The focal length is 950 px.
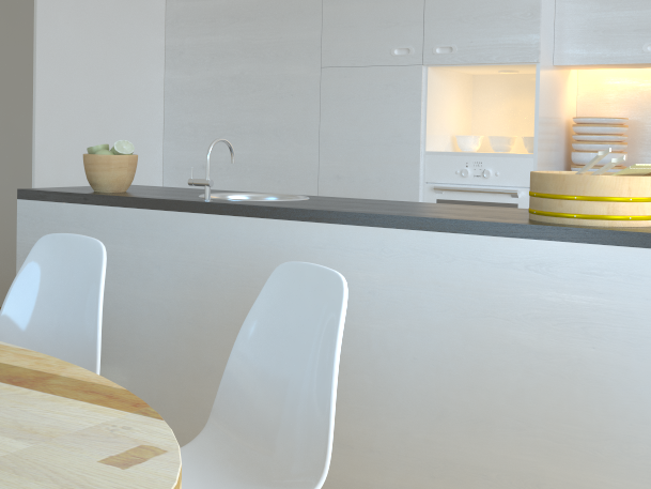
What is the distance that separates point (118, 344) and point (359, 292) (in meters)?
1.03

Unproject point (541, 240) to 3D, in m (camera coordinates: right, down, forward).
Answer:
(0.58, -0.01, 2.55)

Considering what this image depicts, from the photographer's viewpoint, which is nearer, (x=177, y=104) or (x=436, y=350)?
(x=436, y=350)

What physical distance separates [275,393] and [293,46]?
331cm

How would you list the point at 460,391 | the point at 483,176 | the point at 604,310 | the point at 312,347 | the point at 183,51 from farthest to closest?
the point at 183,51, the point at 483,176, the point at 460,391, the point at 604,310, the point at 312,347

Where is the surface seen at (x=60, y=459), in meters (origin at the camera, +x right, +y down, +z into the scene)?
(-0.36, 0.29, 1.30)

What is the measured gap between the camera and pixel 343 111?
194 inches

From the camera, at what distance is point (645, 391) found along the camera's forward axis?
2436 mm

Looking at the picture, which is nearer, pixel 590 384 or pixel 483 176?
pixel 590 384

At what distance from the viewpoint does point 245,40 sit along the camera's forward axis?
5.22 metres

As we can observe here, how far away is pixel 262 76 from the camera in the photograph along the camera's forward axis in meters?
5.18

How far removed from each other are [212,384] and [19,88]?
3881 mm

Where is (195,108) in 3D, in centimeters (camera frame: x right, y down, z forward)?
(-76, -79, 545)

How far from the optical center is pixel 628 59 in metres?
4.32

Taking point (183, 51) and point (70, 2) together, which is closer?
point (70, 2)

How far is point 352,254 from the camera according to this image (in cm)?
287

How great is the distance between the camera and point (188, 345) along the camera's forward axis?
324cm

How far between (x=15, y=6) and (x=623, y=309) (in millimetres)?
5059

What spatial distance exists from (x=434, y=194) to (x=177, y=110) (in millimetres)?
1716

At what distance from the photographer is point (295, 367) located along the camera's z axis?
202cm

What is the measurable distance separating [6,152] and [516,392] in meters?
4.65

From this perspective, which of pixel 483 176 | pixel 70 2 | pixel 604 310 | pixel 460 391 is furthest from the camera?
pixel 70 2

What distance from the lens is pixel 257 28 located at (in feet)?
17.0
